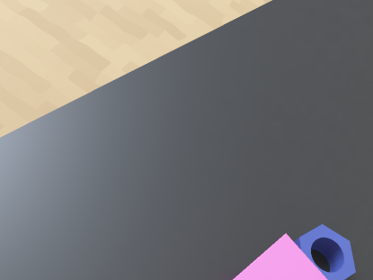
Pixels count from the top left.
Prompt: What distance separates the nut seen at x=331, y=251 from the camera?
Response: It's about 334 millimetres away.

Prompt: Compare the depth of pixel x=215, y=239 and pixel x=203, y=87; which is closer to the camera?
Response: Pixel x=215, y=239.

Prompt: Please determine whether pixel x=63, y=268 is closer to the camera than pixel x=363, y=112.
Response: Yes.

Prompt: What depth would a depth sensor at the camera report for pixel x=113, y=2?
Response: The camera is 401 millimetres from pixel x=113, y=2.

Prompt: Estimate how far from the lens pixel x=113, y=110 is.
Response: Around 354 millimetres.

